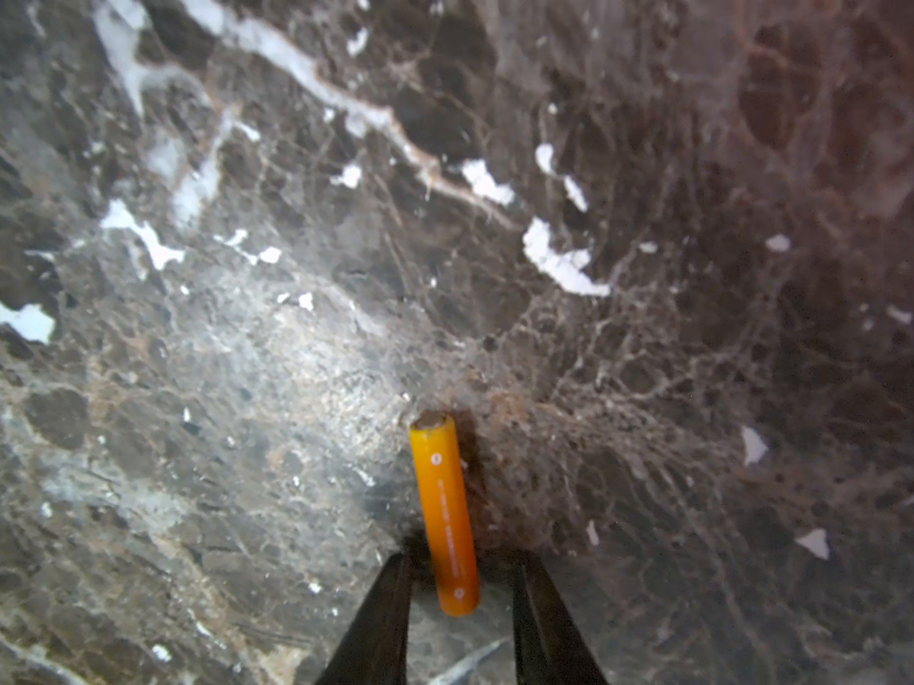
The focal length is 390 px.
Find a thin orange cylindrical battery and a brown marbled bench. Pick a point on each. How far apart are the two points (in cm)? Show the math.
Thin orange cylindrical battery: at (444, 509), depth ≈ 8.5 cm
Brown marbled bench: at (212, 298), depth ≈ 8.8 cm
Offset across the image ≈ 6.9 cm
Depth offset = 8.8 - 8.5 = 0.3 cm
Straight-line distance = sqrt(offset across the image^2 + depth offset^2) = sqrt(6.9^2 + 0.3^2) = 6.9 cm
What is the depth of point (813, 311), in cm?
8.0
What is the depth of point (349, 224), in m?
0.08
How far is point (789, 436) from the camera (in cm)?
8.5
